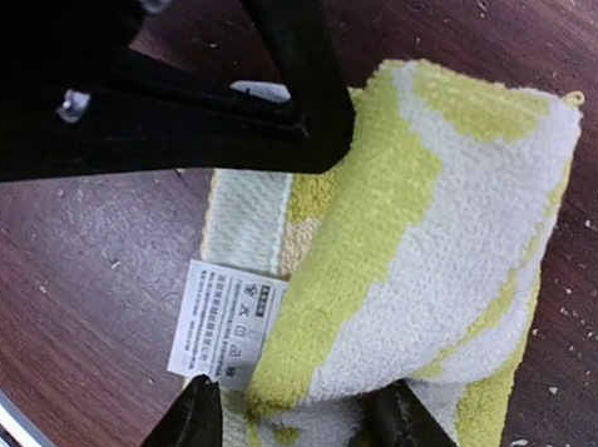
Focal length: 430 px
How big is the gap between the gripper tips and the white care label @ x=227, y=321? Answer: approx 1.2 inches
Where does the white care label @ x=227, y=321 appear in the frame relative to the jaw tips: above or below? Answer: above
